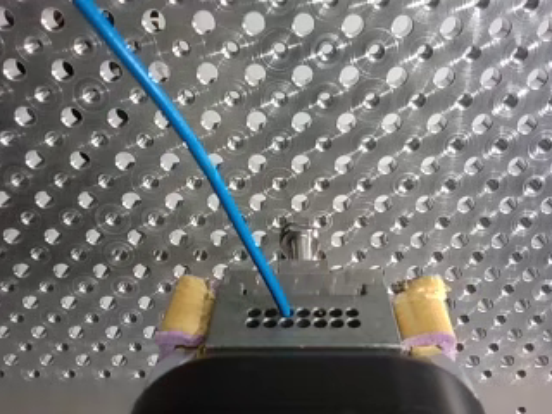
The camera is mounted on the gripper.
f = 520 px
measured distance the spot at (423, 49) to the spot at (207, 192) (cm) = 11
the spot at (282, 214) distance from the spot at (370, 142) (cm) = 5
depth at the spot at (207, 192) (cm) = 25
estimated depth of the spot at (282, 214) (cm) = 25
